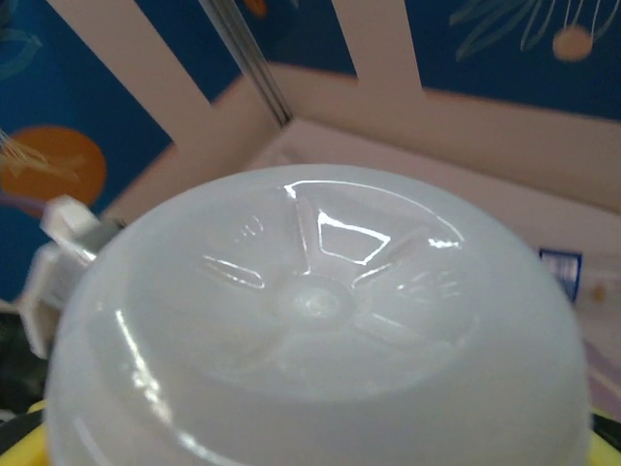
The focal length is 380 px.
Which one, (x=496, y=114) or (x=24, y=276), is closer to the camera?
(x=496, y=114)

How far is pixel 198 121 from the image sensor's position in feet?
2.56

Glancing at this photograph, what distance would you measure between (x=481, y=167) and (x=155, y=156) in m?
0.60

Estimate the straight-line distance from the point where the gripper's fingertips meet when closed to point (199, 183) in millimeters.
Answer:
795

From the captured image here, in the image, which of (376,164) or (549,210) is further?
(376,164)

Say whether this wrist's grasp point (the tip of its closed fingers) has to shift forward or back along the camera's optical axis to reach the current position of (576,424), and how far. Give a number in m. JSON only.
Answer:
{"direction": "back", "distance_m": 0.034}

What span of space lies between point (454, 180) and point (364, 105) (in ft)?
0.69

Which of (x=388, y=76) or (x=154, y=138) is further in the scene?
(x=154, y=138)

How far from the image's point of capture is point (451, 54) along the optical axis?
478mm

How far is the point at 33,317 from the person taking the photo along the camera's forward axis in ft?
0.67

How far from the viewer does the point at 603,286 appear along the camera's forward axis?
0.40 metres

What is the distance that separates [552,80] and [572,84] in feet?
0.07

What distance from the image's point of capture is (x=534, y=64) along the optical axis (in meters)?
0.42

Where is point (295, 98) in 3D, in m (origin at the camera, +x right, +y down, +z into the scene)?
(-0.029, -0.292, 0.828)

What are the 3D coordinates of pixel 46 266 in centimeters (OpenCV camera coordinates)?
(-13.5, 1.7, 19.4)

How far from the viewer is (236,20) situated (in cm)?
72.5

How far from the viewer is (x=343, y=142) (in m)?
0.76

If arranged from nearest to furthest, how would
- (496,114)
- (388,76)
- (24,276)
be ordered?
1. (496,114)
2. (388,76)
3. (24,276)

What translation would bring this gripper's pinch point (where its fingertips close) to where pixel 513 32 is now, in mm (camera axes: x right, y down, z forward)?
(218, -248, 310)

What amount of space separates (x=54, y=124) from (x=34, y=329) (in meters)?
0.54

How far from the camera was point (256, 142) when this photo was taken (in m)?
0.90

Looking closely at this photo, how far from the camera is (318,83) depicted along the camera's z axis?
72.5 centimetres

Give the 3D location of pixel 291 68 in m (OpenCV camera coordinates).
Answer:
(-0.033, -0.324, 0.748)

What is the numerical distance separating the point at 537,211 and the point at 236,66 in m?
0.62

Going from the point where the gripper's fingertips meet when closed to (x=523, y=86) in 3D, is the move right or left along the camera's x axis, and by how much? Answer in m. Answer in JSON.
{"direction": "right", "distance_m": 0.253}

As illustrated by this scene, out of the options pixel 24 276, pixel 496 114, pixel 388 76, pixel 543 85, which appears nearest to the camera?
pixel 543 85

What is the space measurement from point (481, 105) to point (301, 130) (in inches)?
16.32
